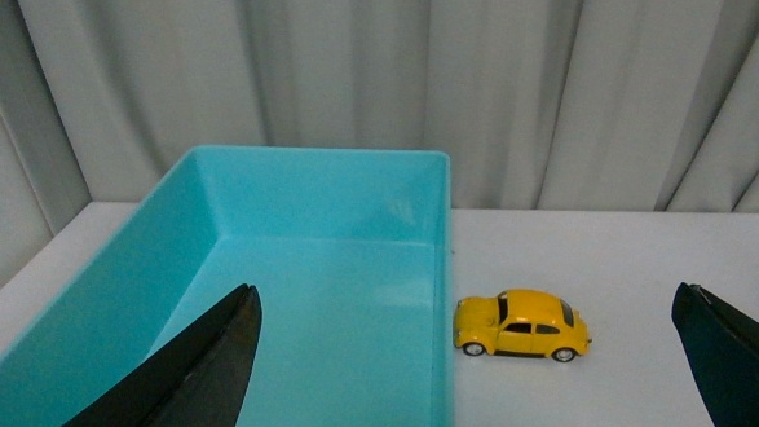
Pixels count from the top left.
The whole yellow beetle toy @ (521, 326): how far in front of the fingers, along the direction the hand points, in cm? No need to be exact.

~20 cm.

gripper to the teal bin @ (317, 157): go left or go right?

Left.

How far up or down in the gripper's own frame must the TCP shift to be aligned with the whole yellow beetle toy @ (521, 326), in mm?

Down 218 mm.

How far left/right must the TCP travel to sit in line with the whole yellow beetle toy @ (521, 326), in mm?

Right 72 mm.

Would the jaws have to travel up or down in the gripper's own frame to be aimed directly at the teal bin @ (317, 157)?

Down.

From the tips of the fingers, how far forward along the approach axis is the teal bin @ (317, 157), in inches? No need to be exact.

~13 in.

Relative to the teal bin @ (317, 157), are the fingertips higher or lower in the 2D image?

Lower.

